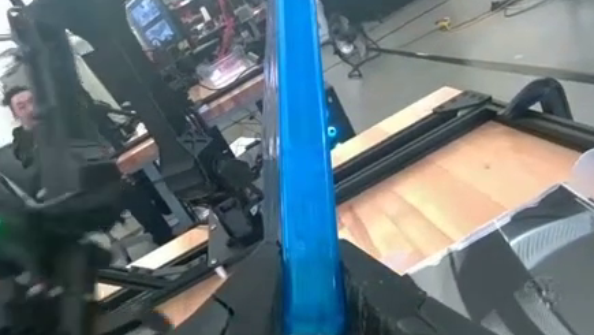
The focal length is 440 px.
From the viewpoint of this photo, the surface at (284, 209) is 4 inches away.
From the viewpoint of this photo, the surface at (36, 291) is 12 inches away.
The camera sees the surface at (383, 203) at a depth of 22 inches.
Relative to the camera, the surface at (261, 298) sits at a depth of 3 inches.
